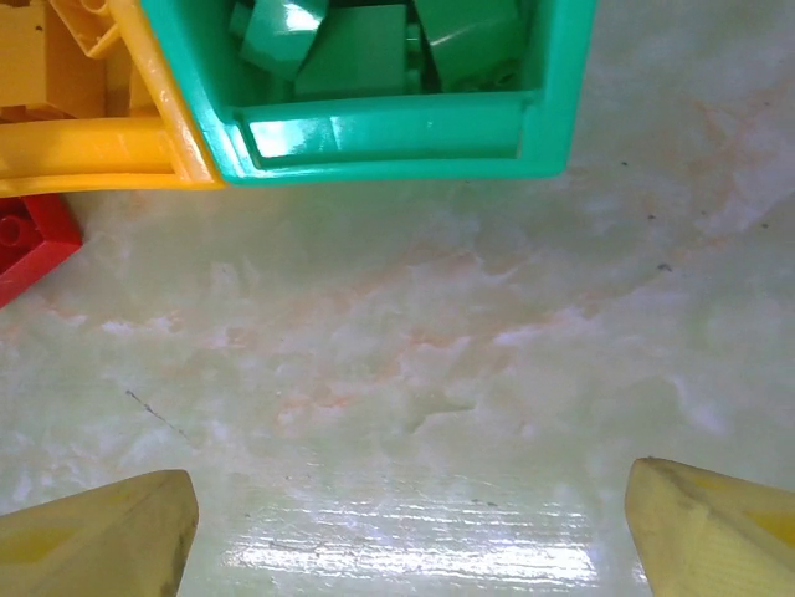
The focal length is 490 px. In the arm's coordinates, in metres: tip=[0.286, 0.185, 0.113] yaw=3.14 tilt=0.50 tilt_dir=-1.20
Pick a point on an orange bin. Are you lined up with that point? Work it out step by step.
Orange bin: at (108, 92)
Where the gripper would land: (459, 398)
Error right in the image ~ -0.153 m
Error up in the image ~ 0.139 m
Image right, in the arm's axes = (cos(yaw), sin(yaw)) = (cos(3.14), sin(3.14)) = (-1.000, 0.002)
Image up, in the arm's axes = (-sin(yaw), cos(yaw)) = (-0.002, -1.000)
Move = error right * image right + error up * image up = -0.153 * (-1.000, 0.002) + 0.139 * (-0.002, -1.000) = (0.153, -0.139) m
New position = tip + move = (0.286, 0.185) + (0.153, -0.139) = (0.439, 0.046) m
Distance to move = sqrt(0.153**2 + (-0.139)**2) = 0.207 m
Lined up (within 0.02 m)? 0.207 >= 0.02, so no
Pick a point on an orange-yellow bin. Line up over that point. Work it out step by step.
Orange-yellow bin: at (128, 152)
Where the gripper would land: (459, 398)
Error right in the image ~ -0.113 m
Error up in the image ~ 0.096 m
Image right, in the arm's axes = (cos(yaw), sin(yaw)) = (cos(3.14), sin(3.14)) = (-1.000, 0.002)
Image up, in the arm's axes = (-sin(yaw), cos(yaw)) = (-0.002, -1.000)
Move = error right * image right + error up * image up = -0.113 * (-1.000, 0.002) + 0.096 * (-0.002, -1.000) = (0.113, -0.096) m
New position = tip + move = (0.286, 0.185) + (0.113, -0.096) = (0.399, 0.089) m
Distance to move = sqrt(0.113**2 + (-0.096)**2) = 0.148 m
Lined up already (within 0.02 m)? 0.148 >= 0.02, so no
